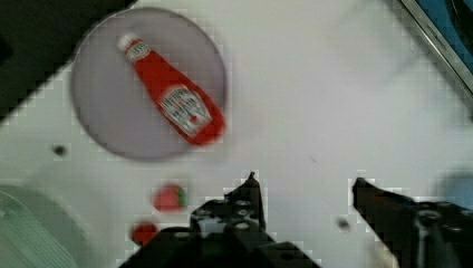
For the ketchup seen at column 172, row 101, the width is 6.1 centimetres.
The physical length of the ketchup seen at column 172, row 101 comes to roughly 21.3 centimetres.
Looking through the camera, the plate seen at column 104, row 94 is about 53.4 centimetres away.
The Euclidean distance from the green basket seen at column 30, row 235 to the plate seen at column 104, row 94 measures 25.5 centimetres.
